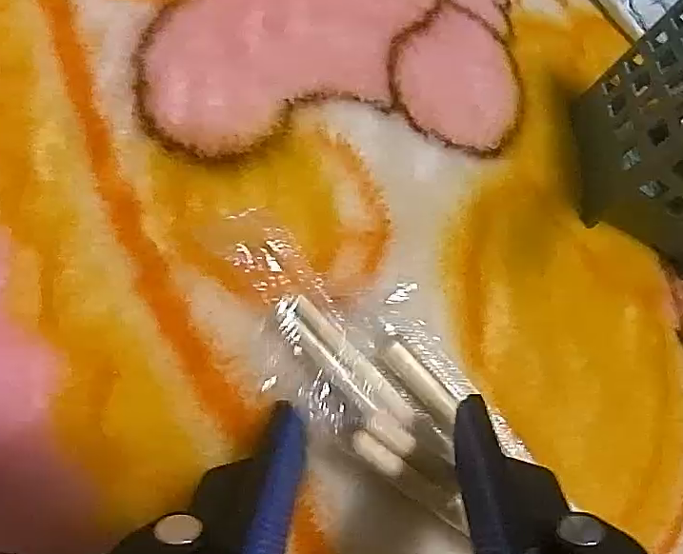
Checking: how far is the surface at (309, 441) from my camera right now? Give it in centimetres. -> 12.0 centimetres
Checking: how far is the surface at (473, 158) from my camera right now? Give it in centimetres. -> 18.2 centimetres
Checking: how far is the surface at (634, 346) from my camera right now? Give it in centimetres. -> 18.2 centimetres
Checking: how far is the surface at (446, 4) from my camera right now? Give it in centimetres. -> 21.9 centimetres
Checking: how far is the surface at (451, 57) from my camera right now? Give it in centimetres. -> 20.2 centimetres
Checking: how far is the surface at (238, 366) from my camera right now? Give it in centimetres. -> 12.0 centimetres
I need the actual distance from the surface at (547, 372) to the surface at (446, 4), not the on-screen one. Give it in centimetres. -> 15.2 centimetres
